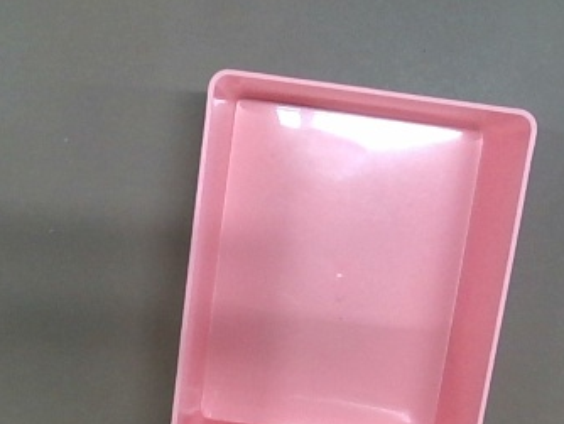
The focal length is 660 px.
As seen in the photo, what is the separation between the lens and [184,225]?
1.929ft

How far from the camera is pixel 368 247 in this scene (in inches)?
22.95

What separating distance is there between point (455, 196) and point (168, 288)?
0.27 meters

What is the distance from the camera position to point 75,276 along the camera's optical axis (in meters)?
0.60

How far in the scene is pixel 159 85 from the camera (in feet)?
1.89

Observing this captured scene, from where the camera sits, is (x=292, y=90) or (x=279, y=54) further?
(x=279, y=54)

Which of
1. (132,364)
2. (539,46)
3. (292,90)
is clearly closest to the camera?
(292,90)

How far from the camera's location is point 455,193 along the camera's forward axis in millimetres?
575

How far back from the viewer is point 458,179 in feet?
1.88

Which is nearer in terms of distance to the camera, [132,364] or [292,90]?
[292,90]

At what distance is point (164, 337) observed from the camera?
59.9 cm

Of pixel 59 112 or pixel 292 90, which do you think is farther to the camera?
pixel 59 112

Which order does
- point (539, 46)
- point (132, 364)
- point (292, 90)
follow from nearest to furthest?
point (292, 90), point (539, 46), point (132, 364)

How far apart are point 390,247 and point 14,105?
1.164 feet

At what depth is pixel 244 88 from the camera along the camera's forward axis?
536 mm

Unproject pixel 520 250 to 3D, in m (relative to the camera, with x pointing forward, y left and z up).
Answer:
(0.581, -0.215, -0.035)

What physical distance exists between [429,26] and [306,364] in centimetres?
31.8

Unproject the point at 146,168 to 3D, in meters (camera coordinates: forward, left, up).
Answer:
(0.584, 0.120, 0.038)

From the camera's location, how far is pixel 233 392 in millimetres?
601

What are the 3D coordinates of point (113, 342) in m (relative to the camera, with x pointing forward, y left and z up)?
(0.601, 0.155, -0.120)

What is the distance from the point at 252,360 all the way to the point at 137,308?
116mm

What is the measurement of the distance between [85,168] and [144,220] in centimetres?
6.9

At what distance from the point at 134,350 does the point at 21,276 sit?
123 millimetres
